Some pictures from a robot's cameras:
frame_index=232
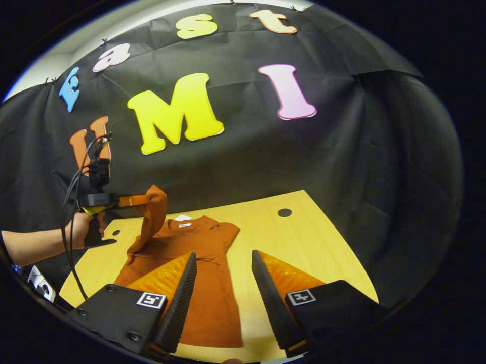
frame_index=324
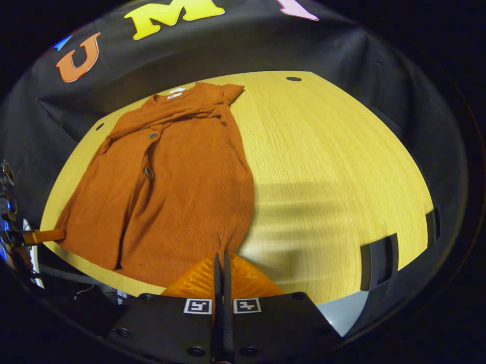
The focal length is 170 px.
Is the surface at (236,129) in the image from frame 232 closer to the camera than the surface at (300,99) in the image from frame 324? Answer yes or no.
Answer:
No
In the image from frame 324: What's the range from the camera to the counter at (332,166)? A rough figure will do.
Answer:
9in
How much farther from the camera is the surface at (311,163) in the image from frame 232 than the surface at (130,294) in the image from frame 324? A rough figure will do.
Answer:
23in
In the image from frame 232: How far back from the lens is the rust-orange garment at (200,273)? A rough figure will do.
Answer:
16in
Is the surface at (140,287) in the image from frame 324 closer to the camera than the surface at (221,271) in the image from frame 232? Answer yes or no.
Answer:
Yes
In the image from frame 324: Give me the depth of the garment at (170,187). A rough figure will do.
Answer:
9in
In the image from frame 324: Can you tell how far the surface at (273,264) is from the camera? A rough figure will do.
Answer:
6in
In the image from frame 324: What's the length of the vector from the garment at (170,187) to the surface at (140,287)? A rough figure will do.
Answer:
7in
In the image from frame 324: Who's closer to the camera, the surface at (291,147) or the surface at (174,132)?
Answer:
The surface at (291,147)
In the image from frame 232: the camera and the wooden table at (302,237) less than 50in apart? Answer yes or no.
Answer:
Yes
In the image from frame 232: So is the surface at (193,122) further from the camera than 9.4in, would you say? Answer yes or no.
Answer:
Yes
